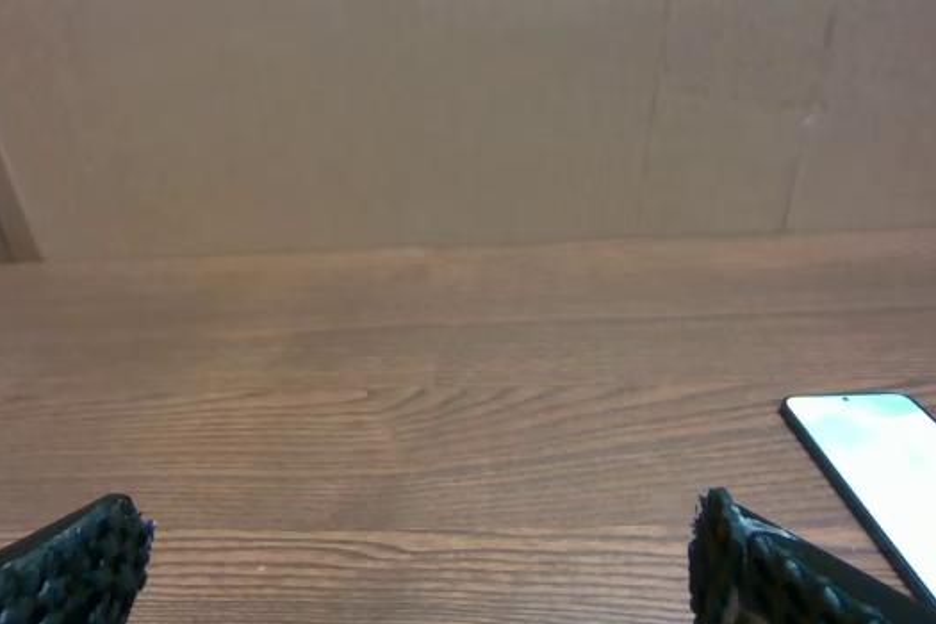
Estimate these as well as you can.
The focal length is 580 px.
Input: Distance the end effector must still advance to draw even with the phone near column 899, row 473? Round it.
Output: About 17cm.
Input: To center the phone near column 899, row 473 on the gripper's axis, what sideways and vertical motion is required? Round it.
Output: Right by 25cm / down by 13cm.
